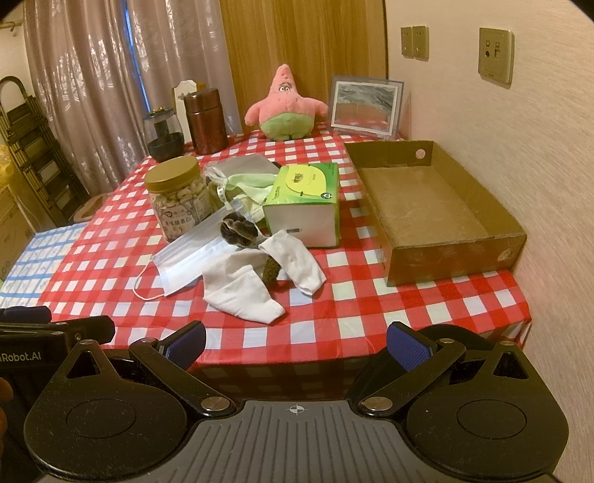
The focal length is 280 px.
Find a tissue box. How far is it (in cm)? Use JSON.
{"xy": [302, 201], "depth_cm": 35.7}
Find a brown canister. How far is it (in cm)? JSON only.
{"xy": [203, 104], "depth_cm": 68.5}
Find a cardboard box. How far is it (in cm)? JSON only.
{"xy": [438, 225], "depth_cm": 41.5}
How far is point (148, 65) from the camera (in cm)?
130.7
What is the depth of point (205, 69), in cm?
140.0
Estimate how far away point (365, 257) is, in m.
0.386
